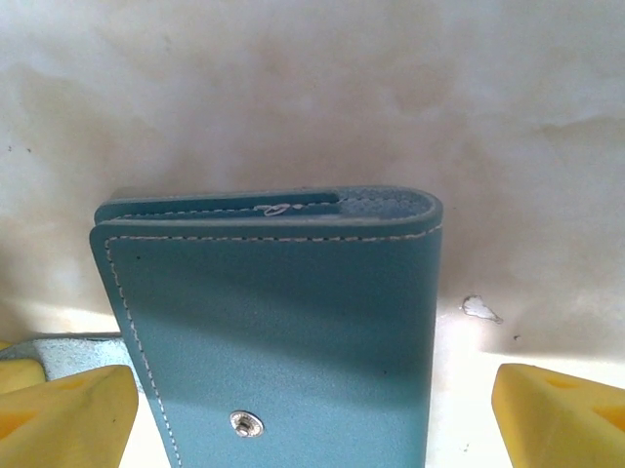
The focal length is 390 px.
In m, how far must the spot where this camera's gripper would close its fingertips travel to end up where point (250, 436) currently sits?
0.021

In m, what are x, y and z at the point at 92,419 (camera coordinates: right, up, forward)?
(-0.045, -0.037, 0.077)

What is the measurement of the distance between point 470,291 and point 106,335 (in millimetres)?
102

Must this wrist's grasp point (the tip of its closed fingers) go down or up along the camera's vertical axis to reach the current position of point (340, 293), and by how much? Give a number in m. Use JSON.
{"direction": "up", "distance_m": 0.025}

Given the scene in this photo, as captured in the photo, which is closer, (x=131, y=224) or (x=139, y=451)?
(x=131, y=224)

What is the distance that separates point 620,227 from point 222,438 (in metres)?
0.107

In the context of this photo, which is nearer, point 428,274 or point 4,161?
point 428,274

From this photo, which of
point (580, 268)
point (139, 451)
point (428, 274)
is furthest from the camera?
point (139, 451)

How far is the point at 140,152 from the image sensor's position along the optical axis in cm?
8.7

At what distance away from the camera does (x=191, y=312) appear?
0.267 feet

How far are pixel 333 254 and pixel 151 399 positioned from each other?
0.213 ft

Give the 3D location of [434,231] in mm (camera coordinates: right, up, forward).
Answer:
(21, 1, 67)

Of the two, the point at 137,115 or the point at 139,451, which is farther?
the point at 139,451

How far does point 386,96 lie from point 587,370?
0.091m

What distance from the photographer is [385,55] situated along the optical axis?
0.074 m

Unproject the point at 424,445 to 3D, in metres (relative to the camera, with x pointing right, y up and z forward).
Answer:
(0.027, -0.050, 0.092)

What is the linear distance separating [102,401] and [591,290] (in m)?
0.115

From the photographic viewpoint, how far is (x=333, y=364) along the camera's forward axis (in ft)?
0.262

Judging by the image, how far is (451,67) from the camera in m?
0.074

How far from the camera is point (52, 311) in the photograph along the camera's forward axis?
110mm

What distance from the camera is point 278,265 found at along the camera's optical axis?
73 mm

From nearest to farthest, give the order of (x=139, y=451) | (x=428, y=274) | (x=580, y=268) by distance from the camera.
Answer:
(x=428, y=274) → (x=580, y=268) → (x=139, y=451)

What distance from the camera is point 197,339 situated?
0.277 feet

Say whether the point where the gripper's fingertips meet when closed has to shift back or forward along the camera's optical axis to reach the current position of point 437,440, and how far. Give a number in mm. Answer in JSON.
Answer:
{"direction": "forward", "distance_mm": 25}

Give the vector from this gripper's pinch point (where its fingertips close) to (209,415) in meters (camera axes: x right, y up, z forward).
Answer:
(-0.026, -0.009, 0.001)

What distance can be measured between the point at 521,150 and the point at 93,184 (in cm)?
9.7

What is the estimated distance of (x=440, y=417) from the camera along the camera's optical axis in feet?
0.374
